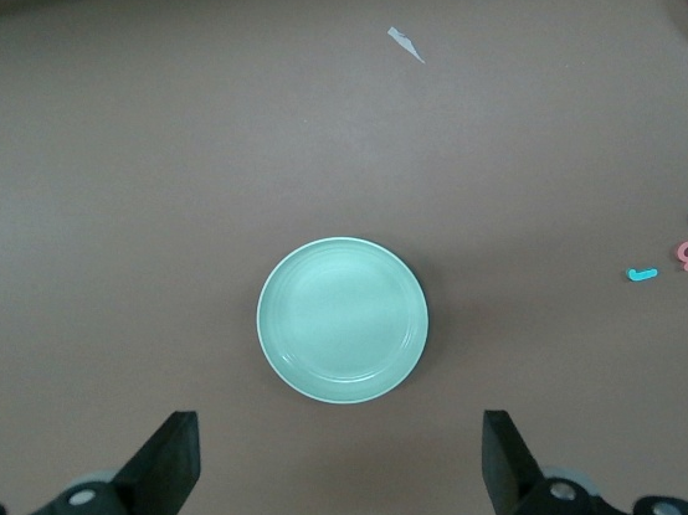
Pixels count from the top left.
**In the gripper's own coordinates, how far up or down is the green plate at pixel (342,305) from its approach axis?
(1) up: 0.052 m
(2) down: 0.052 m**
2

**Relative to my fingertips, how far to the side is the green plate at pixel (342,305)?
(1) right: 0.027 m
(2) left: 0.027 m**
2

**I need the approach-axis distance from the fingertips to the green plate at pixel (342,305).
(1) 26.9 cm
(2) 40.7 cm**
2

